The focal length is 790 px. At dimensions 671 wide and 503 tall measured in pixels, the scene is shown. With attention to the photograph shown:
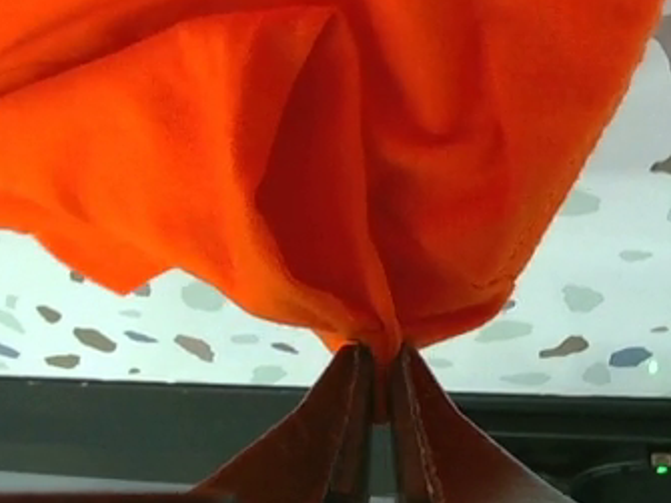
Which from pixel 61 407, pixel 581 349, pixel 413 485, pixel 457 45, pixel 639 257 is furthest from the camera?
pixel 61 407

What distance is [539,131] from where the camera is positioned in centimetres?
15.6

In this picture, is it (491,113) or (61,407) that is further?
(61,407)

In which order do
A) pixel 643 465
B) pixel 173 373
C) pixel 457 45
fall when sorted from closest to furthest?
pixel 457 45, pixel 643 465, pixel 173 373

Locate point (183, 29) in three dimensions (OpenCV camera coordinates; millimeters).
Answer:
(-30, -44, 160)

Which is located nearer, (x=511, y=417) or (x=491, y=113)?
(x=491, y=113)

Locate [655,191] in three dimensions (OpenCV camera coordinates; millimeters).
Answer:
(80, -15, 192)

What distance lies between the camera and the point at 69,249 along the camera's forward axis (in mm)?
222

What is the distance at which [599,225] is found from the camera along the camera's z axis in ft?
0.676

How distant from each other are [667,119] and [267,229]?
9.3cm

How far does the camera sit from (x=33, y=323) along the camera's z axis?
305 millimetres

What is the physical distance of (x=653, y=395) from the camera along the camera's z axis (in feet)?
0.923

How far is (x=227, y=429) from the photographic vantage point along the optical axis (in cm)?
35.8

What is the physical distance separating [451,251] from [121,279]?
4.29 inches

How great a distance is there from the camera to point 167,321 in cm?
28.8

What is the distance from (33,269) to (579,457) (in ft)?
0.697

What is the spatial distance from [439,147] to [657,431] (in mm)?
187

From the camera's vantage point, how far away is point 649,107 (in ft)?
0.558

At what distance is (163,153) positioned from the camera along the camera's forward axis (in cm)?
17.3

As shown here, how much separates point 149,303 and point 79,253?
0.059m

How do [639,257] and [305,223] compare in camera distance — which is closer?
[305,223]

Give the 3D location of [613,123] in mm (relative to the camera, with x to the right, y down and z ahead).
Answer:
(63, -29, 176)

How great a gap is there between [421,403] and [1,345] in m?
0.266
